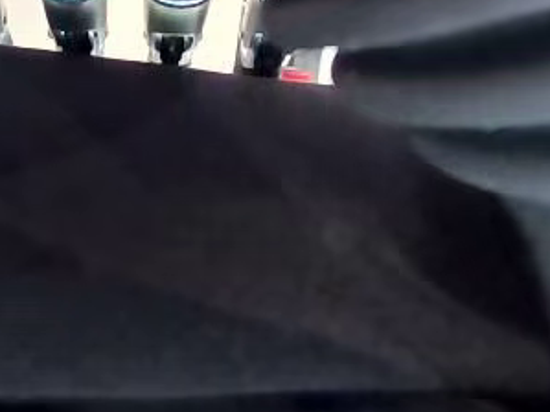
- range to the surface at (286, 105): 12.0 centimeters
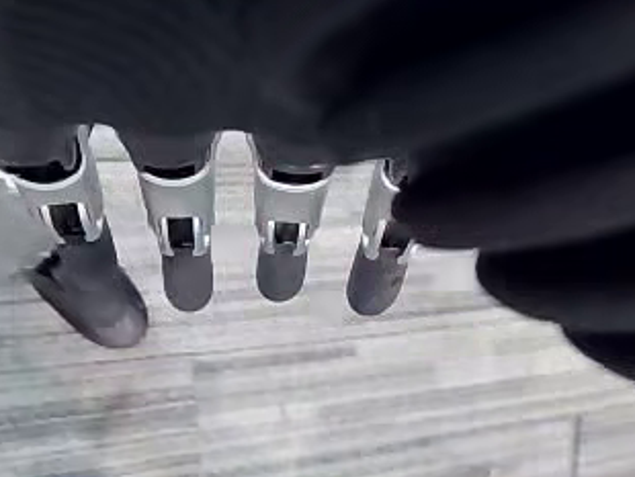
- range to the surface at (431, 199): 7.2 centimeters
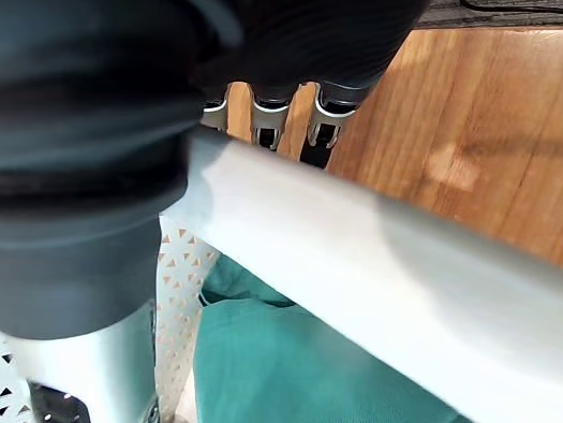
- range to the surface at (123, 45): 4.2 centimeters
